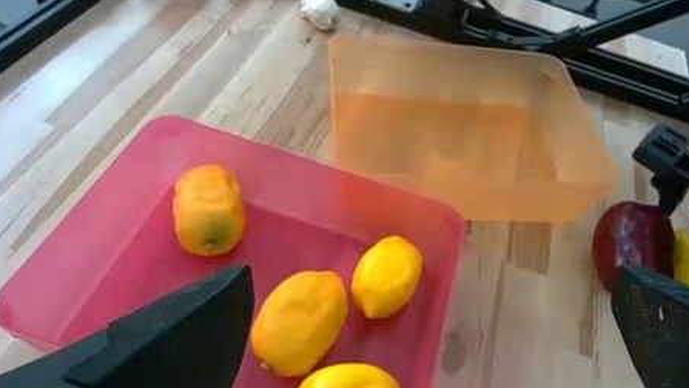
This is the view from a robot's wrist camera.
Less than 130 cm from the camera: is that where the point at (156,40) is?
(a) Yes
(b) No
a
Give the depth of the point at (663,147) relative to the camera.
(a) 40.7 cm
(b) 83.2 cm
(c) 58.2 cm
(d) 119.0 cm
a
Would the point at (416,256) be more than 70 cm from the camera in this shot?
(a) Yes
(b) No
b
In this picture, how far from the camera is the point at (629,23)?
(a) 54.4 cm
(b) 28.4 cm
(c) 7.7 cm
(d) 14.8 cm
a
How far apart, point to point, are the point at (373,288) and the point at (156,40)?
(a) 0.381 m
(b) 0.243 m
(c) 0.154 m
a
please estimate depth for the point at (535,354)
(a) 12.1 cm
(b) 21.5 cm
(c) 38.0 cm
c
